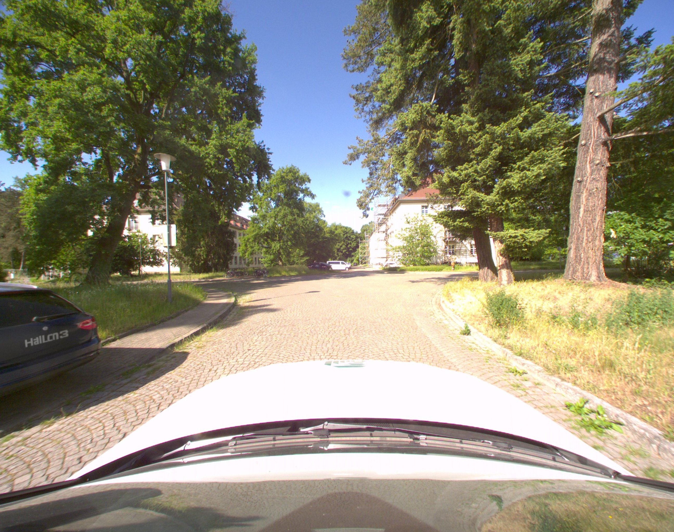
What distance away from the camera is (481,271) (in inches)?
464

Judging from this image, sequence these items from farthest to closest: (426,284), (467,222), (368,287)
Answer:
(426,284) → (368,287) → (467,222)

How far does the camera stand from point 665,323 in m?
4.72

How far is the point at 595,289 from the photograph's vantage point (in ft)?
23.9

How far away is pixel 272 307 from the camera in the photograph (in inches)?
354

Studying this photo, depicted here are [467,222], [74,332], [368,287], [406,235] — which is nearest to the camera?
[74,332]

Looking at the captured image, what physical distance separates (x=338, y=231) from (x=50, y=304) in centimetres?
7699

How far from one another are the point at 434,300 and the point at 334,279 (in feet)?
43.0

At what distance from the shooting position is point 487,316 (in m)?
5.16

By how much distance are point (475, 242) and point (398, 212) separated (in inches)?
1404

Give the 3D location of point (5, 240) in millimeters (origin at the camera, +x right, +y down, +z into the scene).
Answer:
(-77144, -5356, 57852)

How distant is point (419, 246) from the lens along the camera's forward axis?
44.1m

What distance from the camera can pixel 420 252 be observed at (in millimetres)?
37230

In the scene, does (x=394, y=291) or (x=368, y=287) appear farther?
(x=368, y=287)

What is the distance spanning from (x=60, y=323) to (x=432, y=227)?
133 ft

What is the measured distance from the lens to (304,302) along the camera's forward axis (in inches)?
380

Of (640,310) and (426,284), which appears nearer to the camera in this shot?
(640,310)

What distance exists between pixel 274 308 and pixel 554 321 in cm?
748

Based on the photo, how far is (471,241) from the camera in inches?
545

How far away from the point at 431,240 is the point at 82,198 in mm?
42544

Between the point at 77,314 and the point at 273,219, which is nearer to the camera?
the point at 77,314

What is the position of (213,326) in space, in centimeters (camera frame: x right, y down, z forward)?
(-354, 168, 694)

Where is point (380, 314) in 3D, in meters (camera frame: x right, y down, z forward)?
(1.10, 1.41, 7.12)
